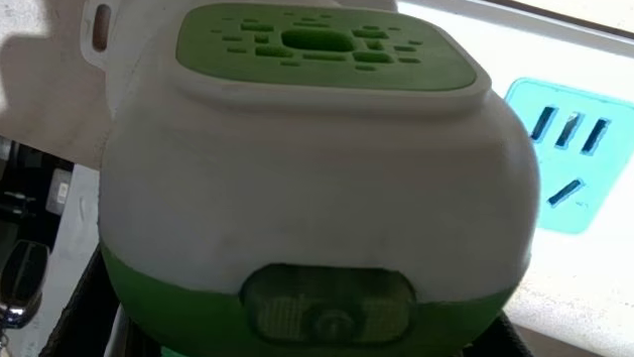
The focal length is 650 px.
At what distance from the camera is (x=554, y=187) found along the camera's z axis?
156 mm

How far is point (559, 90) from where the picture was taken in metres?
0.14

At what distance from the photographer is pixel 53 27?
0.15m

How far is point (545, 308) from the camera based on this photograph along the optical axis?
218 millimetres

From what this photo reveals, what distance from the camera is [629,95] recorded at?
14.6 cm

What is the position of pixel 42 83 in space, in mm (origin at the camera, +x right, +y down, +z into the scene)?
(-71, -25, 160)

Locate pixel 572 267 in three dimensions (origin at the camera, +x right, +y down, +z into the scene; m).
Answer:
(0.076, 0.028, 0.206)

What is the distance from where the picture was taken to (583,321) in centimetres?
22.3

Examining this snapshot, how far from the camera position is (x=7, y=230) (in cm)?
88.0

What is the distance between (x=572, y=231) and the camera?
0.16m

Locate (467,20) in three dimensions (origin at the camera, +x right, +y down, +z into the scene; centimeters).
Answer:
(3.0, -3.2, 14.1)

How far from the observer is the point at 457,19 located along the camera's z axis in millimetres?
142
